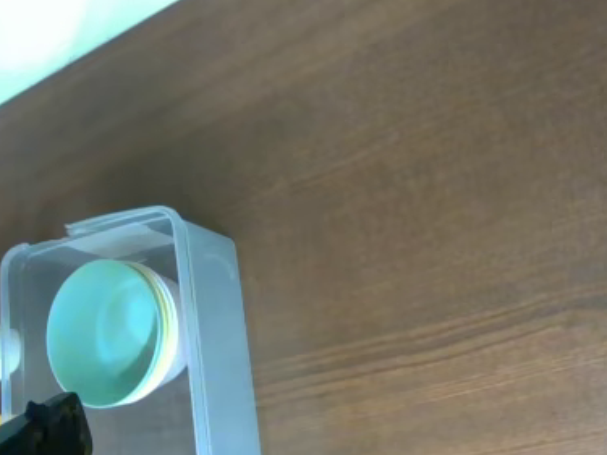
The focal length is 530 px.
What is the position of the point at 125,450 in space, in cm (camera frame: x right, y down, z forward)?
(-16.4, 20.7, 49.7)

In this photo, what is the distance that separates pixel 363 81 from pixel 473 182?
0.133 m

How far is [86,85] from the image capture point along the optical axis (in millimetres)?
600

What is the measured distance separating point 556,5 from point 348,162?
20.5 centimetres

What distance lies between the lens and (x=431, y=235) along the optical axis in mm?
409

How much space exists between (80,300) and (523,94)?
1.339ft

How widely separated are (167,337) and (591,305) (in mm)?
317

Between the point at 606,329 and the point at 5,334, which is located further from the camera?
the point at 5,334

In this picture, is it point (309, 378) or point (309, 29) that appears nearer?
point (309, 378)

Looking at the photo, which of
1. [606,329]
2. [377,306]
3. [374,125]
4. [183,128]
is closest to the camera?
[606,329]

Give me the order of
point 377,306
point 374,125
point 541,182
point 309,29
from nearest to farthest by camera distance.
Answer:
point 541,182 < point 377,306 < point 374,125 < point 309,29

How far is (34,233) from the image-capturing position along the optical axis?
23.43 inches

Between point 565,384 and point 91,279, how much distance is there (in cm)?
38.6

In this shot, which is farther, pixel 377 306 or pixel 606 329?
pixel 377 306

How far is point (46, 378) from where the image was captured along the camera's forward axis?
0.470 m

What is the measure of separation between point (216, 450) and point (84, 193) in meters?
0.332

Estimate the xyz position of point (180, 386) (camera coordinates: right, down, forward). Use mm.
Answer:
(-110, 144, 484)

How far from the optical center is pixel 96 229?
0.433 metres

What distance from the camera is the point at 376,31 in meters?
0.459

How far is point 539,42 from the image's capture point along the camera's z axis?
1.305ft

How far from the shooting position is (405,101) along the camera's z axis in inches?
17.22

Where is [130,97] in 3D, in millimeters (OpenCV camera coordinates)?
(-182, -137, 570)

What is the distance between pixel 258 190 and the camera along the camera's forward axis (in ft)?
1.586
